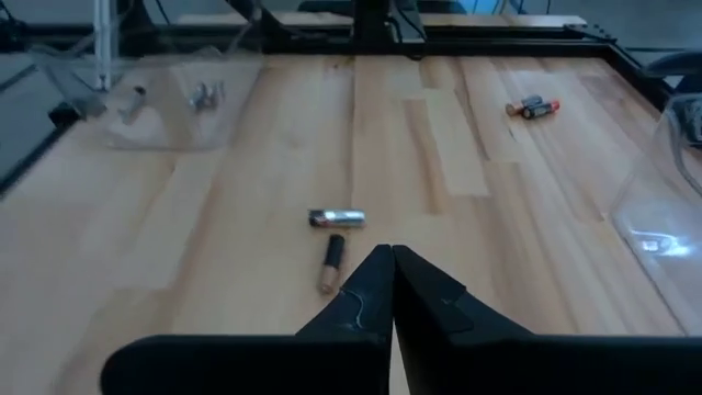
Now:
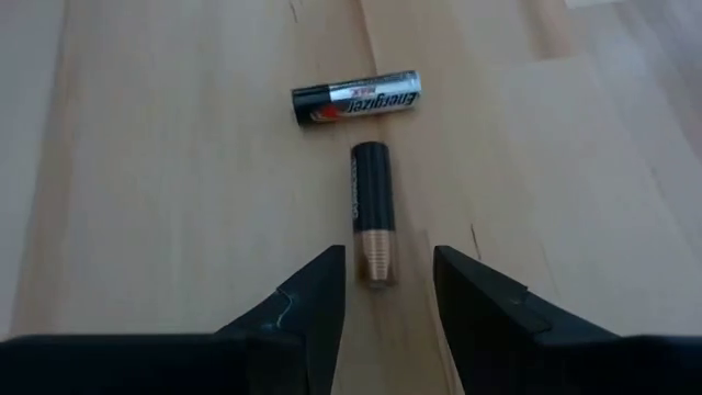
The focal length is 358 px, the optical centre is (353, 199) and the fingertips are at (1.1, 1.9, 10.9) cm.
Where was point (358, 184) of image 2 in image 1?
[327, 250]
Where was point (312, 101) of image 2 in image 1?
[317, 215]
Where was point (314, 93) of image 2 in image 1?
[318, 212]
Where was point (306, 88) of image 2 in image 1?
[316, 209]
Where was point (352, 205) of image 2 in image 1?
[323, 258]
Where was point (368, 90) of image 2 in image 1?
[341, 214]
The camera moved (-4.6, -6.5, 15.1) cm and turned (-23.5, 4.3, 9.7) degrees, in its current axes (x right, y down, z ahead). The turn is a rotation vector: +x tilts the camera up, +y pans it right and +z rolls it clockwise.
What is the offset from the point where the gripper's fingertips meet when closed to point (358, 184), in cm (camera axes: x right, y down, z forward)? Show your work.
Same point in image 1: (327, 250)
Lens distortion: small
Corrected for the turn = (327, 250) rotated by (23.5, -4.3, -9.7) degrees = (295, 107)
Disparity in y = 107 - 184 = -77 px
Pixels from centre = 107 - 199 = -92 px
Depth = (focal length · move down - pixels from centre · move ahead) / disparity = (358 · (-6.5) - (-92) · 15.1) / (-77) = (-2327 - (-1389.2)) / (-77) = -937.8 / (-77) = 12.2 cm
Right of the camera = (x - centre x) · depth / focal length = (358 - 353) · 12.2 / 358 = 0.2 cm
Down from the camera = (y - centre y) · depth / focal length = (184 - 199) · 12.2 / 358 = -0.5 cm
From the fingertips = (right, down, depth) - fingertips = (0.2, -0.5, 12.2) - (1.1, 1.9, 10.9) = (-0.9, -2.4, 1.3) cm
If I closed now, would that point be between the fingertips? no
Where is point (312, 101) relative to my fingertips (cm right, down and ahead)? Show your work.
Same point in image 1: (317, 215)
Lens distortion: small
Corrected for the turn = (317, 215) rotated by (23.5, -4.3, -9.7) degrees = (276, 71)
Disparity in x = 276 - 312 = -36 px
Pixels from centre = 276 - 353 = -77 px
Depth = (focal length · move right - pixels from centre · move ahead) / disparity = (358 · (-4.6) - (-77) · 15.1) / (-36) = (-1646.8 - (-1162.7)) / (-36) = -484.1 / (-36) = 13.4 cm
Right of the camera = (x - centre x) · depth / focal length = (312 - 353) · 13.4 / 358 = -1.5 cm
Down from the camera = (y - centre y) · depth / focal length = (101 - 199) · 13.4 / 358 = -3.7 cm
From the fingertips = (right, down, depth) - fingertips = (-1.5, -3.7, 13.4) - (1.1, 1.9, 10.9) = (-2.6, -5.6, 2.5) cm
If I closed now, would that point be between the fingertips? no
